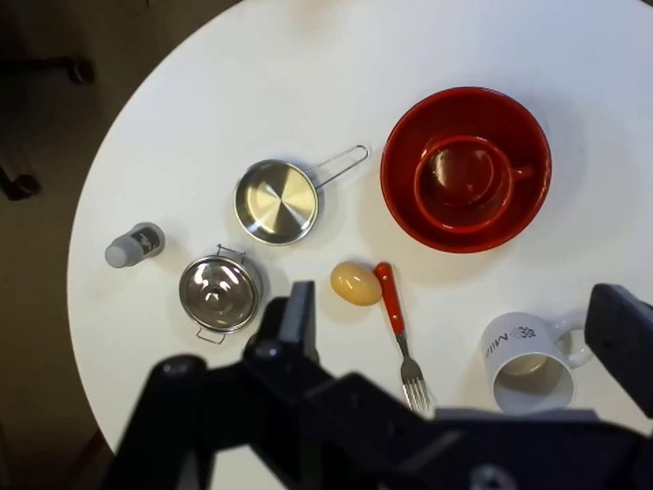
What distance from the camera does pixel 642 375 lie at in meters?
0.128

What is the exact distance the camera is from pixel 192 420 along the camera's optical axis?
9.5 cm

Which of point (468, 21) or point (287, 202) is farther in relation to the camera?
point (287, 202)

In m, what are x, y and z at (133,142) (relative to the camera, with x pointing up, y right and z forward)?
(0.122, -0.229, 0.610)

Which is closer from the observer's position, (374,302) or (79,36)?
(374,302)

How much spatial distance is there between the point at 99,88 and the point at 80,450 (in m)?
1.295

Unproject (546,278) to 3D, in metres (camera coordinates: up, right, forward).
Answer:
(-0.038, 0.246, 0.543)

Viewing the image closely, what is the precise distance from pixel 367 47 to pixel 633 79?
0.879 feet

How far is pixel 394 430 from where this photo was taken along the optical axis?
85 millimetres

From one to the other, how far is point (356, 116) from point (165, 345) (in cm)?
39.0

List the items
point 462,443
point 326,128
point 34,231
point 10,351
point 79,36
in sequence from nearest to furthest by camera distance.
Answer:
point 462,443, point 326,128, point 79,36, point 34,231, point 10,351

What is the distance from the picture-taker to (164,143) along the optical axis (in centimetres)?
60.2

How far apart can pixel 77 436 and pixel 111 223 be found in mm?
1553

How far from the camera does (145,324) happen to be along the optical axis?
67.3 centimetres

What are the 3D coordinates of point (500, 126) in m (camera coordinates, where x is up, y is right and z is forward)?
(0.118, 0.174, 0.490)

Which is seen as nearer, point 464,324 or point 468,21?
point 468,21

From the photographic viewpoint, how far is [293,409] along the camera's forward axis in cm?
10.0

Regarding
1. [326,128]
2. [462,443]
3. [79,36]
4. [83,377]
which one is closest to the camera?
[462,443]

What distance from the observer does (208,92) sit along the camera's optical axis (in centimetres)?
57.5

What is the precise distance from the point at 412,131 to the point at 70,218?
1.418 meters

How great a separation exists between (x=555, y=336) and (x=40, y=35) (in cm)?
155.5

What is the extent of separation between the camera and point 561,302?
0.547 m

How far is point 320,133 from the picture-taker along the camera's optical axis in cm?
55.8
